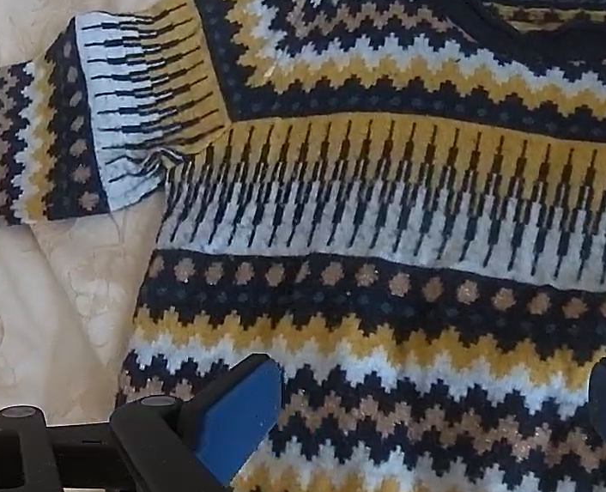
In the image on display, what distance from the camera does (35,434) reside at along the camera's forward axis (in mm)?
92

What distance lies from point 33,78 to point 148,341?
213 millimetres

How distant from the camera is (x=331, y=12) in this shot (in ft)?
1.233

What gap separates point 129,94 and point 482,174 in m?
0.219

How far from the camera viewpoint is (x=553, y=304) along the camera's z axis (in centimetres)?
28.1

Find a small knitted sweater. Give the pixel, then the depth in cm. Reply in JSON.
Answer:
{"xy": [487, 197], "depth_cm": 31.5}

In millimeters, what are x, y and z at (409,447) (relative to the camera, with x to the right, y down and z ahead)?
(47, 93, 283)

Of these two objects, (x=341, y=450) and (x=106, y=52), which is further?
(x=106, y=52)

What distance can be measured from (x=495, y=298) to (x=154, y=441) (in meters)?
0.231

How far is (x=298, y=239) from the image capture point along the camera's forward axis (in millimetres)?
334

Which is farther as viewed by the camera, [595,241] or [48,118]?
[48,118]

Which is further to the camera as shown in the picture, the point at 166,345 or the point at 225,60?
the point at 225,60

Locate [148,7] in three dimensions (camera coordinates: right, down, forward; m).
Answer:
(-0.111, -0.158, 0.407)

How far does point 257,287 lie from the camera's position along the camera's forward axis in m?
0.332

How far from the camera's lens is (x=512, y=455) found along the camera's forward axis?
25.9cm

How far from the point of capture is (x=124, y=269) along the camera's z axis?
1.182 feet

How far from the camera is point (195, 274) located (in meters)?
0.341

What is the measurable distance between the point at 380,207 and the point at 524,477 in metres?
0.151
